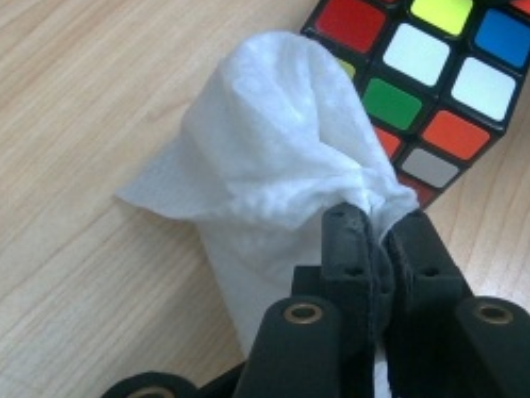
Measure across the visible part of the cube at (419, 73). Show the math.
Real span ≈ 5.5 cm
Opposite edges: (312, 38), (516, 106)
Span in pixels = sqrt((516 - 312)^2 + (106 - 38)^2) = 215 px
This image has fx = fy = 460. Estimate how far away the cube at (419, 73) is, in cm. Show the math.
Distance from the camera = focal length * real span / span in pixels = 460 * 5.5 / 215 = 11.8 cm
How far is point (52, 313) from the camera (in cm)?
13.3
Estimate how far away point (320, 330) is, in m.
0.061
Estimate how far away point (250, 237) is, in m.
0.096
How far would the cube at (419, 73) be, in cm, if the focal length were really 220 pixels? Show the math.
Distance from the camera = focal length * real span / span in pixels = 220 * 5.5 / 215 = 5.6 cm
